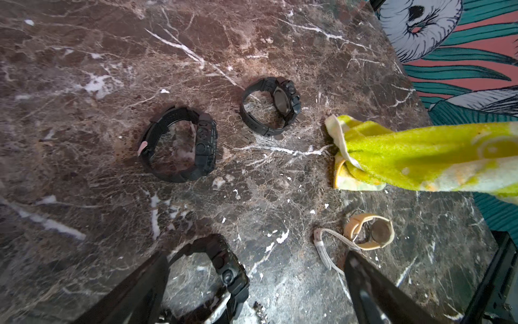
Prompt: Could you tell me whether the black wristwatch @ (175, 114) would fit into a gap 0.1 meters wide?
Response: yes

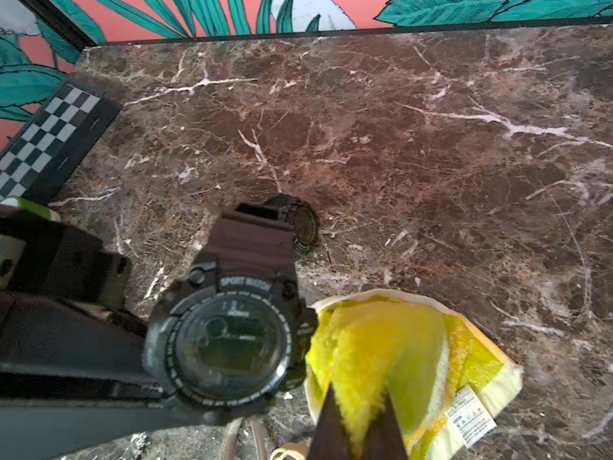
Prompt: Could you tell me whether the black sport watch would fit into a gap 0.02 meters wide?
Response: no

